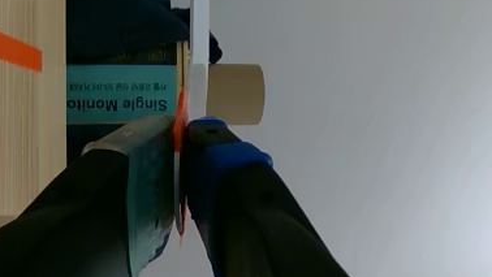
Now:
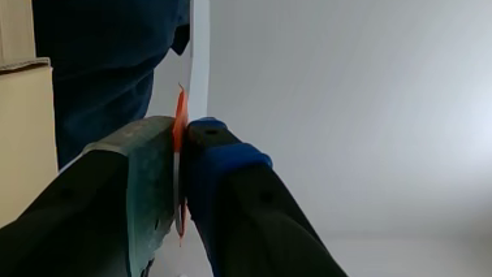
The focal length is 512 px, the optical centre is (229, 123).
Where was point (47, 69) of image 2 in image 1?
hidden
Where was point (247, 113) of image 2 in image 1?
hidden
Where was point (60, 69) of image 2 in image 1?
hidden
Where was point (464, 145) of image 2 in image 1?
[490, 269]
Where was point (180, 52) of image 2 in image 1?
hidden
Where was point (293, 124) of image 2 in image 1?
hidden
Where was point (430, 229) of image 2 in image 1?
out of view
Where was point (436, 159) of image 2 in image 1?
out of view
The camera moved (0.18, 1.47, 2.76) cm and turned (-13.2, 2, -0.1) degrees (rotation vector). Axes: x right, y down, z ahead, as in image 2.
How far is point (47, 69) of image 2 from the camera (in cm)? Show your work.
Same point in image 1: hidden, so can't triangulate
Depth by eye ≈ 21.2 cm
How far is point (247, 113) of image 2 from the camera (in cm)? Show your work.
Same point in image 1: hidden, so can't triangulate
Depth by eye ≈ 160.7 cm
